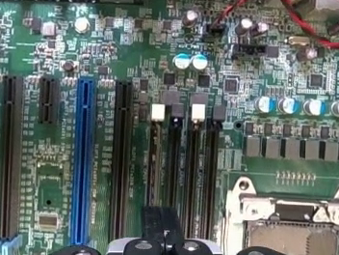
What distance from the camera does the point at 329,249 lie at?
0.219 m

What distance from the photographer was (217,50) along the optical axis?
0.687 feet

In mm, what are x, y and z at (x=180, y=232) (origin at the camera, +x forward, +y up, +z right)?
(133, -36, 3)

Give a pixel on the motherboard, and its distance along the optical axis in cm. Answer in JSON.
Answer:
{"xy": [110, 37], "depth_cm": 20.5}

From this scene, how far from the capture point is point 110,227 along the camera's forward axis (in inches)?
8.23

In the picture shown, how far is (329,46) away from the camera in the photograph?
8.37 inches

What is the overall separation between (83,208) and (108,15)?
0.348 ft

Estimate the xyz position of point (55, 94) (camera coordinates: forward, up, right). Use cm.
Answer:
(19.9, 1.7, -6.2)

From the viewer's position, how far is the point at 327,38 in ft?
0.699

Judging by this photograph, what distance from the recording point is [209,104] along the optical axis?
211 millimetres

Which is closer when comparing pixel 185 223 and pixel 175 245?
pixel 175 245

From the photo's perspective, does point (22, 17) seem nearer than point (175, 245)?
No

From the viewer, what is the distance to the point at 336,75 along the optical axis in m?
0.215

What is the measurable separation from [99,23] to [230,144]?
0.321 feet

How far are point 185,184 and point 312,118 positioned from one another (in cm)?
7.8

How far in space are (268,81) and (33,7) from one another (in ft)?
0.446

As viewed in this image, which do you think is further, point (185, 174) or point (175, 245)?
point (185, 174)

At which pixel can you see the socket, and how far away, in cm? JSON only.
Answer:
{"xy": [297, 214], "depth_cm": 21.8}

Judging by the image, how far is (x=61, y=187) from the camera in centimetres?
21.0
